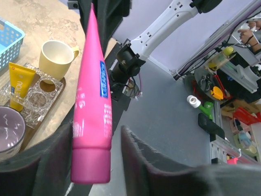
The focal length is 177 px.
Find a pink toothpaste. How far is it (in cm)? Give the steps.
Location: (91, 94)
Endpoints: (77, 92), (110, 94)
Size in the image = sqrt((110 - 77)**2 + (94 - 92)**2) = 33 px
True size ~ 2.7 cm
Depth = focal length * true size / size in the image = 177 * 2.7 / 33 = 14.5 cm
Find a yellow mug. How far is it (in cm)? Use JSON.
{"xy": [53, 55], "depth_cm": 48.3}
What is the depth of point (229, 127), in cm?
236.2
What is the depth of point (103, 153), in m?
0.12
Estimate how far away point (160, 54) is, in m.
0.85
